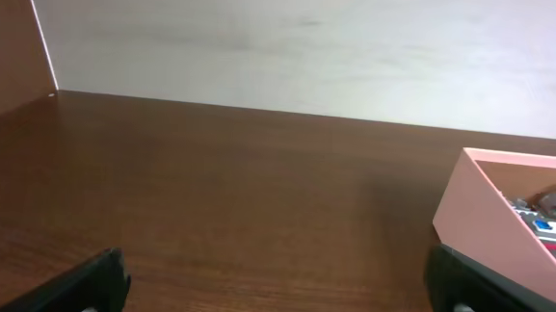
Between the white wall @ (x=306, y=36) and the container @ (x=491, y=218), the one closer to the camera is the container.
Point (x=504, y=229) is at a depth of 23.9cm.
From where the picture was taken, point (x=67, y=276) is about 7.3cm away.
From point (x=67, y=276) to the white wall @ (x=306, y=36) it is 54.3cm.
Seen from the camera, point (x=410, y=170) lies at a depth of 46.4cm.
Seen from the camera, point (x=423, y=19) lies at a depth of 51.3cm.
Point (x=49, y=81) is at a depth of 64.4cm.
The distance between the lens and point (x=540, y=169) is 31.4cm.
